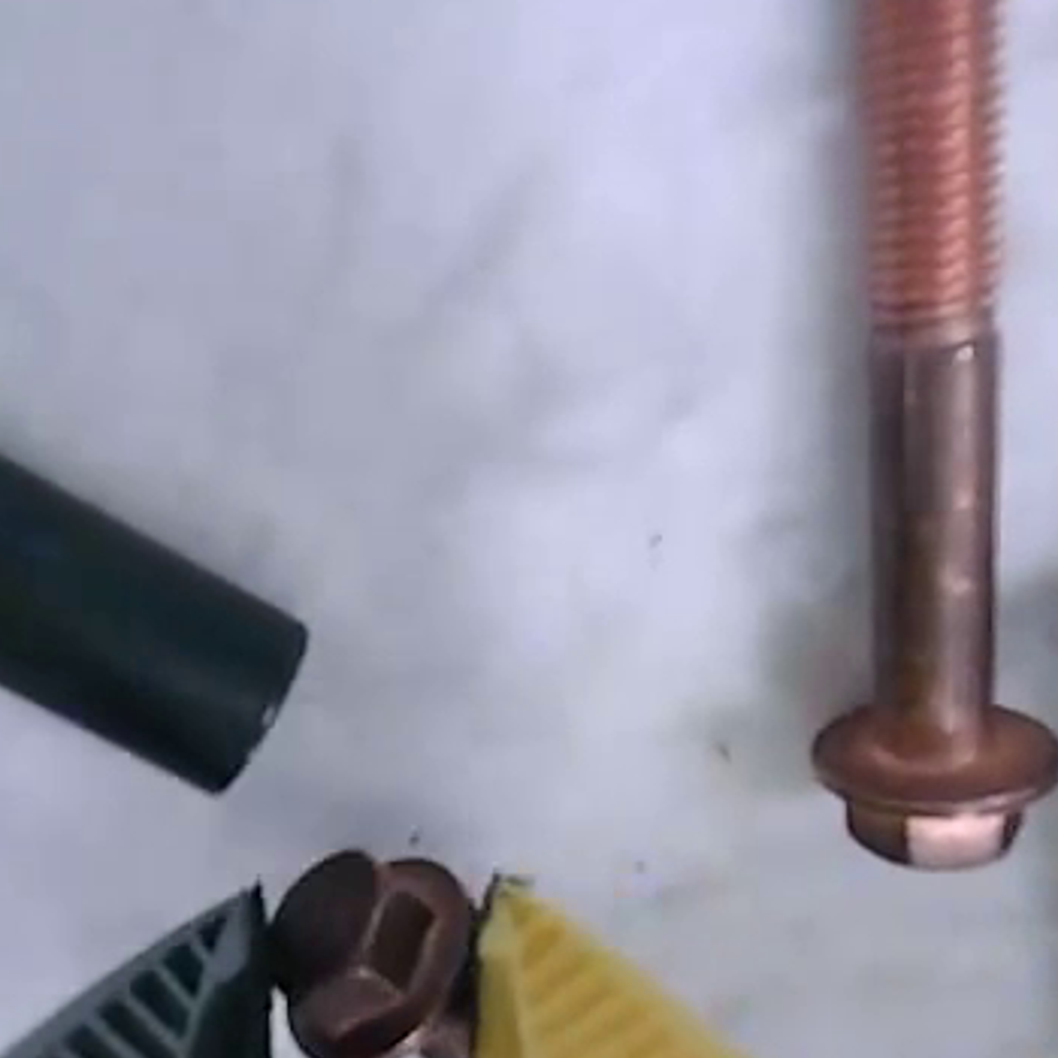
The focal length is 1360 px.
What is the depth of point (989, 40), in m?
0.10
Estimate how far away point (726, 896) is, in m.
0.14
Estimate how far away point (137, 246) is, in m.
0.12
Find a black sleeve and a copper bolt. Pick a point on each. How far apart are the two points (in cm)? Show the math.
Black sleeve: pixel (86, 609), depth ≈ 11.6 cm
Copper bolt: pixel (373, 956), depth ≈ 11.8 cm
Gap across the image ≈ 3.9 cm
Depth gap = 11.8 − 11.6 = 0.2 cm
Total distance = √(gap across the image² + depth gap²) = √(3.9² + 0.2²) = 3.9 cm
